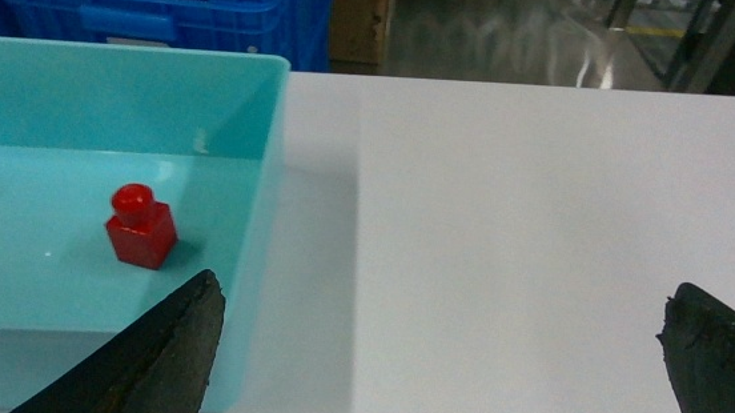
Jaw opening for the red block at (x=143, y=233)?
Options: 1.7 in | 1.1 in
1.7 in
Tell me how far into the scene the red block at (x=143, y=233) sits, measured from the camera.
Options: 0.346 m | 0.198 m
0.346 m
